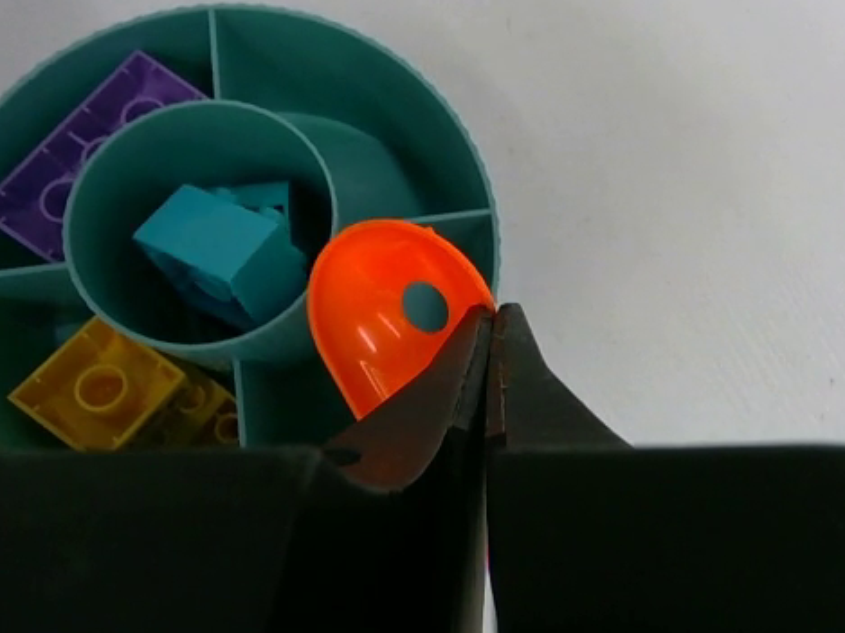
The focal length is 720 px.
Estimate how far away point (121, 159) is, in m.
0.176
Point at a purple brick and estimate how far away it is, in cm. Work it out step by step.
Position in the image: (24, 206)
Edges: (16, 237), (164, 68)
Apparent size = sqrt((164 - 16)**2 + (237 - 68)**2) = 225 px
Physical size ~ 6.3 cm
Distance from the camera = focal length * physical size / apparent size = 720 * 6.3 / 225 = 20.2 cm
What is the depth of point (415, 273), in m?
0.157
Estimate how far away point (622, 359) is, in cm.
29.9
